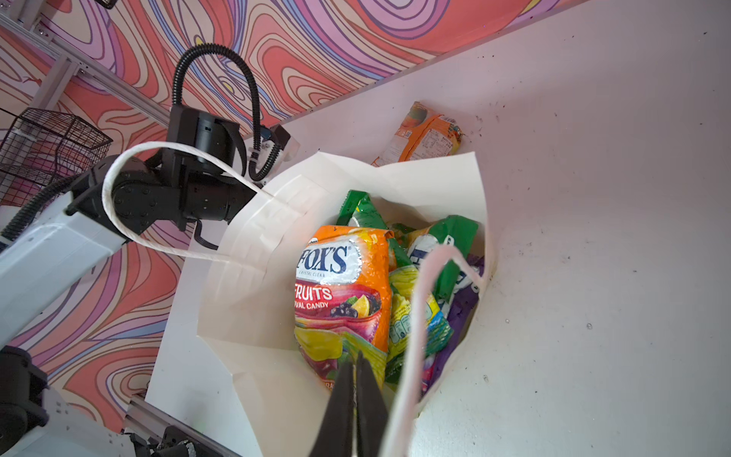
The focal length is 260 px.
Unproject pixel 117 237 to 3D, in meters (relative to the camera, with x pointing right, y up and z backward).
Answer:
(-0.239, -0.010, -0.263)

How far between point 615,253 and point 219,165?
454 mm

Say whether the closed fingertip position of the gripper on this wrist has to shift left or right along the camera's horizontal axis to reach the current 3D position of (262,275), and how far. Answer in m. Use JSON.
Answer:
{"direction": "left", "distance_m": 0.094}

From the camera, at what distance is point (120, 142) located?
2.330ft

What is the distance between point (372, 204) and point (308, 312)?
0.376 feet

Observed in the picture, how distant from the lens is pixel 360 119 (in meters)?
0.574

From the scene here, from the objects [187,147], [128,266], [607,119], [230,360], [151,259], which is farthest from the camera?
[151,259]

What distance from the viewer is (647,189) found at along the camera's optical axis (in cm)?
29.3

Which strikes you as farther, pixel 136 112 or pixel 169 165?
pixel 136 112

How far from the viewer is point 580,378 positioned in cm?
27.2

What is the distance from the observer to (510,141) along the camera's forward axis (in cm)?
38.9

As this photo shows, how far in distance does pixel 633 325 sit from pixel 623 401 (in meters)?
0.072

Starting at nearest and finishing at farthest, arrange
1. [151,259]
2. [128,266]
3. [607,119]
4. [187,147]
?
[187,147] → [607,119] → [128,266] → [151,259]

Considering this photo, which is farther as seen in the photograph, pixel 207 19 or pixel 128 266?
pixel 128 266

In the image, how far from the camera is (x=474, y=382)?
1.041 feet

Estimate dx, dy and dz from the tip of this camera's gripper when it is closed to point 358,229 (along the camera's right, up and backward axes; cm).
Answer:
(0.8, 4.9, -13.2)

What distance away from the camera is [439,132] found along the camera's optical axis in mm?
413

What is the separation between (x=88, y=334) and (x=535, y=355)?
0.929 meters

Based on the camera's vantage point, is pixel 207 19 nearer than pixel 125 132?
Yes

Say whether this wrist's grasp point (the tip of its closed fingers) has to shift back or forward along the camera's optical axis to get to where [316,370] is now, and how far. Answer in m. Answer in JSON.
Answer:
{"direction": "forward", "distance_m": 0.133}

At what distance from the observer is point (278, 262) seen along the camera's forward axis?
28.3cm

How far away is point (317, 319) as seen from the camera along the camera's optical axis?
0.722ft

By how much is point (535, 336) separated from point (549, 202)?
0.533 feet

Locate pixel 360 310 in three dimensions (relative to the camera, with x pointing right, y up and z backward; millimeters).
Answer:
(8, -61, -201)

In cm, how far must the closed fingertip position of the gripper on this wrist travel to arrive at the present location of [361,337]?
11.2

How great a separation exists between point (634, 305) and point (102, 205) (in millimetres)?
548

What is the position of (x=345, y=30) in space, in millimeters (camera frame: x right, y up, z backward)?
(-10, 376, -522)
